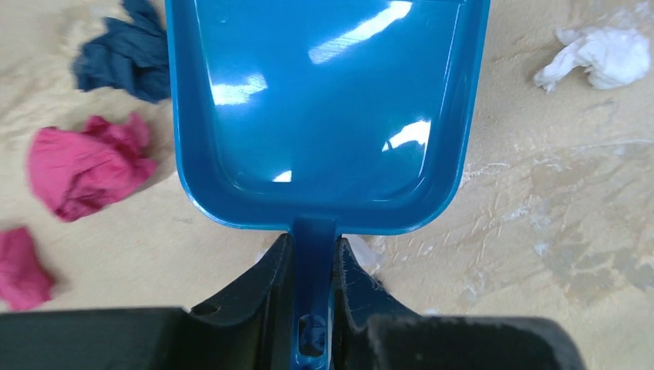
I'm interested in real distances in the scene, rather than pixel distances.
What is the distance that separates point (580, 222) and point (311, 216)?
0.162 meters

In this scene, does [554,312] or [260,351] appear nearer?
[260,351]

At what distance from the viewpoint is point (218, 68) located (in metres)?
0.138

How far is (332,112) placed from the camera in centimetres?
14.2

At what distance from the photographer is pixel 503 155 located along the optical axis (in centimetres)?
18.4

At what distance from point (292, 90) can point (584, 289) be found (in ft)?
0.684

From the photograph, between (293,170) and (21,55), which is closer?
(293,170)

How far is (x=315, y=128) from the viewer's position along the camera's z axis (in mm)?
143

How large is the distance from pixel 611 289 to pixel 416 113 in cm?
17.4

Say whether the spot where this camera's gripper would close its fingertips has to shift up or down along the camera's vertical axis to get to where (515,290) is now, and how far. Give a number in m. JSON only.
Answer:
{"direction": "down", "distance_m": 0.039}

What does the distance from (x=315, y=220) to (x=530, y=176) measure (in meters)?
0.130

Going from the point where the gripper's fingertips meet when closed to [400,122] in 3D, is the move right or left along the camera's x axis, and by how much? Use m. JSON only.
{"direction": "right", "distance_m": 0.037}

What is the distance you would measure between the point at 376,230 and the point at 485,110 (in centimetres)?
9.8

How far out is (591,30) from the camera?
0.551 feet

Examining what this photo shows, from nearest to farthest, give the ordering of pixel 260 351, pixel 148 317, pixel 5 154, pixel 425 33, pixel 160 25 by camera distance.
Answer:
pixel 148 317 → pixel 260 351 → pixel 425 33 → pixel 160 25 → pixel 5 154

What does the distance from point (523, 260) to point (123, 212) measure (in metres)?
0.244

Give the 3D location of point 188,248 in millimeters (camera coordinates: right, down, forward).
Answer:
(-89, 37, 204)

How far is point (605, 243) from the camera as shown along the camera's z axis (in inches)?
7.61

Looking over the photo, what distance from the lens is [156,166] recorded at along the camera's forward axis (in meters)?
0.193

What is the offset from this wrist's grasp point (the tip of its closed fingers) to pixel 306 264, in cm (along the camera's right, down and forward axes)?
(-0.2, 0.6, -1.7)

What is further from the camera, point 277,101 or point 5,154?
point 5,154

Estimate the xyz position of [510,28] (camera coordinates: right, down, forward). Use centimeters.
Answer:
(9.2, -8.3, 16.9)

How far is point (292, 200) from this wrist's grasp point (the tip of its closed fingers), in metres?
0.021

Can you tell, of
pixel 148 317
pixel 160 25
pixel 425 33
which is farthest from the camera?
pixel 160 25

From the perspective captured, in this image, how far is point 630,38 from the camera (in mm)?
156

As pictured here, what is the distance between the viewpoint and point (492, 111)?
0.587 ft

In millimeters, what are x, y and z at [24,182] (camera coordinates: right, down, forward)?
(-186, -3, 198)
